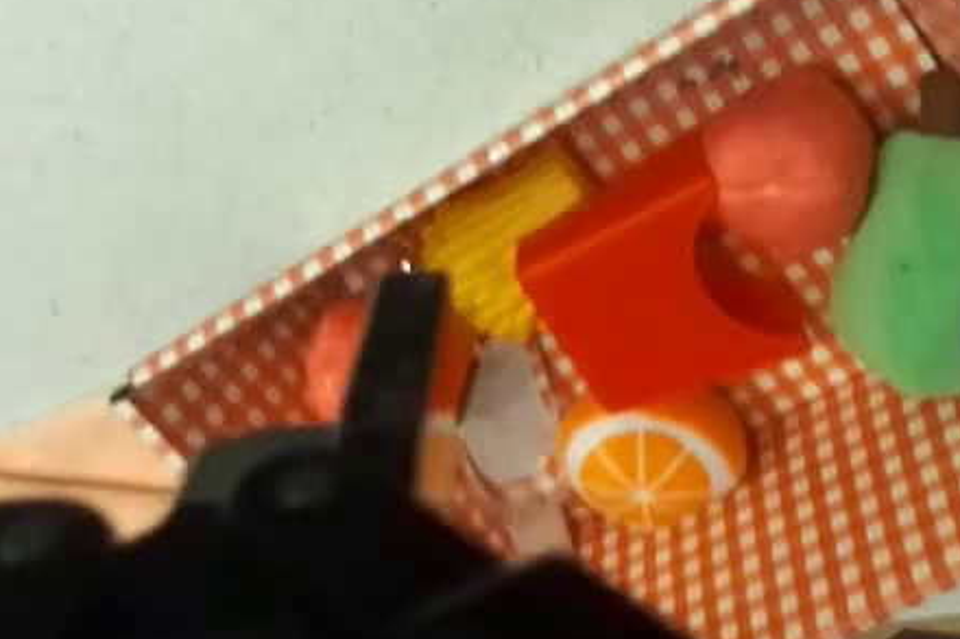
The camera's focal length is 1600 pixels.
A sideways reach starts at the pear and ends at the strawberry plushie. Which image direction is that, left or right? left
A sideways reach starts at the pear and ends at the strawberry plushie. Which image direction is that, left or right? left
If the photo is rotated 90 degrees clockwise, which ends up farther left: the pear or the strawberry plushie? the pear
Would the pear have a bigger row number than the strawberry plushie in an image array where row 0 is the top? yes
